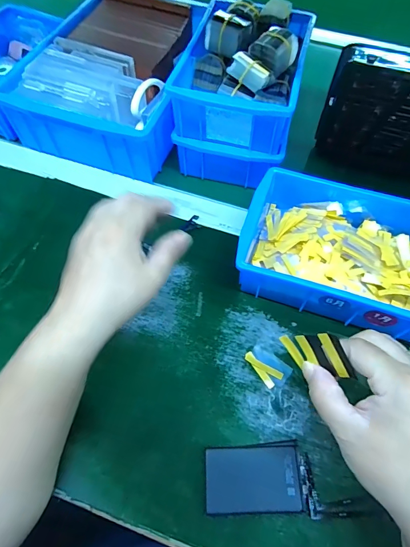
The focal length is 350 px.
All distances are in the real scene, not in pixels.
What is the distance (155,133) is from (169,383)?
0.920ft

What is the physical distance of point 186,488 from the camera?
289mm

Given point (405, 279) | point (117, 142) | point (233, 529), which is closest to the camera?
point (233, 529)

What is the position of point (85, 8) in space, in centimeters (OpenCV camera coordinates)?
(-17.1, -37.9, 51.3)

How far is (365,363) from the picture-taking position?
214 millimetres

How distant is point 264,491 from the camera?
278 millimetres

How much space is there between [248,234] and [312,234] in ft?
0.26

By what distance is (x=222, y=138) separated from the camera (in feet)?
1.29

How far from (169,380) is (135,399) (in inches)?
1.41

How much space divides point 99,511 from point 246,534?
0.12 m

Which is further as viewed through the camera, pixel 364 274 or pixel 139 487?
pixel 364 274

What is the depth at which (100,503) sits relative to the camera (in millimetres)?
282

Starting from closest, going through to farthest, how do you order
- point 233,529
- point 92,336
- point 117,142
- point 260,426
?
point 92,336 → point 233,529 → point 260,426 → point 117,142

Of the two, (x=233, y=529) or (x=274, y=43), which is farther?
(x=274, y=43)

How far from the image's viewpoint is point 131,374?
1.097 feet

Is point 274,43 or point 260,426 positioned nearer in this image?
point 260,426

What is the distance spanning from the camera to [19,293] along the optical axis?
1.231 ft

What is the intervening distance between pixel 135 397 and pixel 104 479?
0.07 m

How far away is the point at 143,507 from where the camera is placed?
11.09 inches

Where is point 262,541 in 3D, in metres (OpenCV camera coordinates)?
(0.045, 0.209, 0.269)

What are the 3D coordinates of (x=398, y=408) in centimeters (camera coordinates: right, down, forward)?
(11.1, 7.7, 19.6)

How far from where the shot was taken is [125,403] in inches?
12.65

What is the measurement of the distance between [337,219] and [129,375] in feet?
0.91
